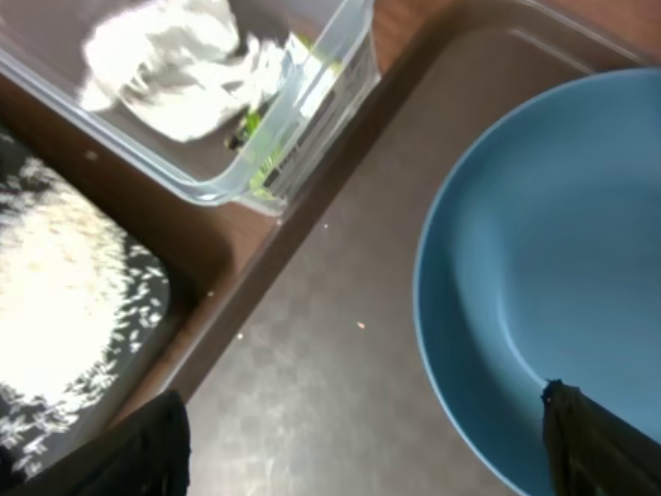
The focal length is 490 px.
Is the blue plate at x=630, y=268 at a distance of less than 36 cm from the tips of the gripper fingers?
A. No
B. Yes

B

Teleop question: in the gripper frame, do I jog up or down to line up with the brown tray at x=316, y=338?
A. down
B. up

A

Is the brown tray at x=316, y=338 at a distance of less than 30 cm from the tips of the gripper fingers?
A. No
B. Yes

B

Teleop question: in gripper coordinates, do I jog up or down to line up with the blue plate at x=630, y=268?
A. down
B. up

A

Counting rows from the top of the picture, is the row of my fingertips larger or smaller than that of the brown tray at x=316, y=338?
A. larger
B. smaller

A

